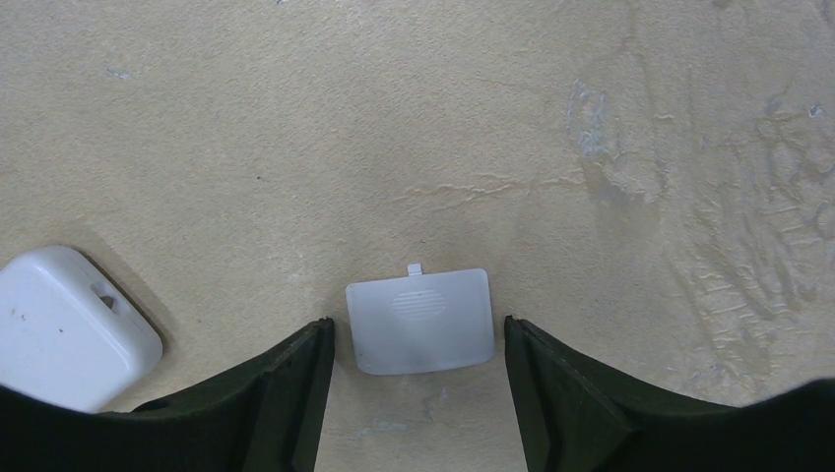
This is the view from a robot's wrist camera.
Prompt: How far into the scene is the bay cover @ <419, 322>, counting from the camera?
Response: Approximately 14.4 cm

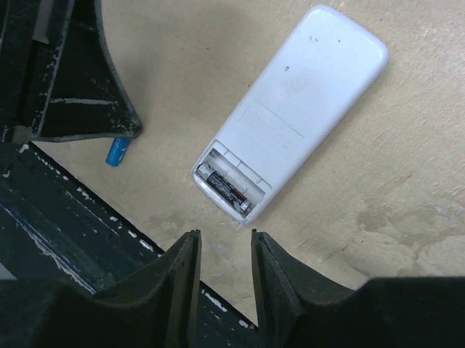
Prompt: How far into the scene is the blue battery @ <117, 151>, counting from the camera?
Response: Approximately 24.0 cm

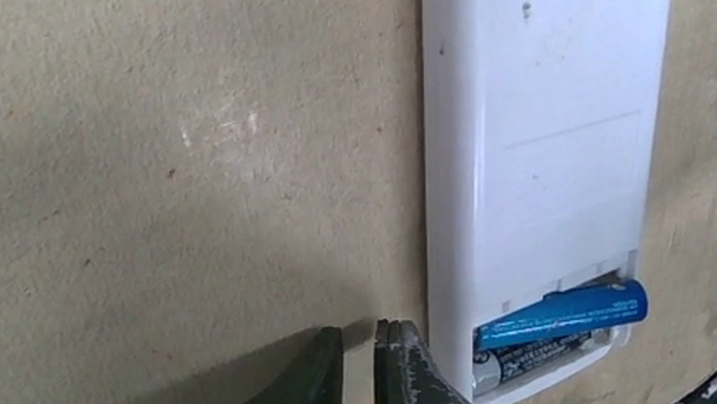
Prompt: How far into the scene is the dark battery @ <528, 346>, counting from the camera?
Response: Approximately 16.8 cm

